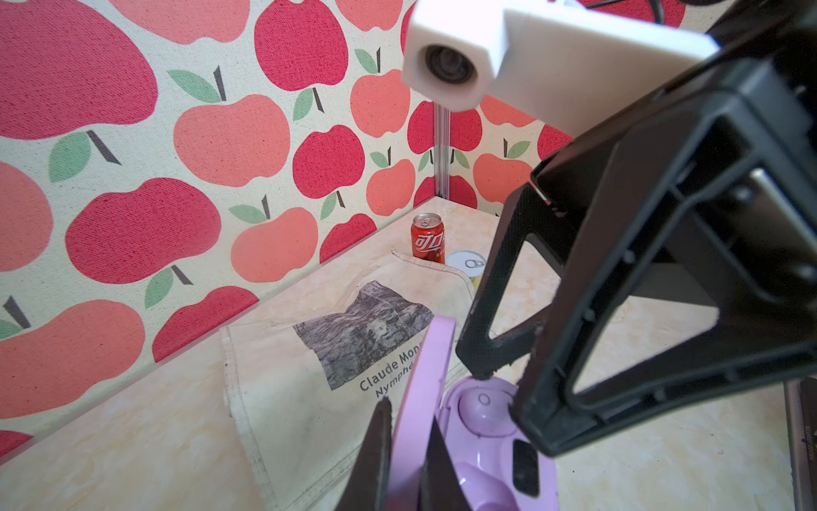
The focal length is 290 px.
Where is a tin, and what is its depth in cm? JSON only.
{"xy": [427, 226], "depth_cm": 52.9}
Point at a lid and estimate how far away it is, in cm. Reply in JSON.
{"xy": [464, 259], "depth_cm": 52.8}
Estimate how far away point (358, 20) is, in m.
0.593
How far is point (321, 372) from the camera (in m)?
0.337
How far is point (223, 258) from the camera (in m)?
0.537
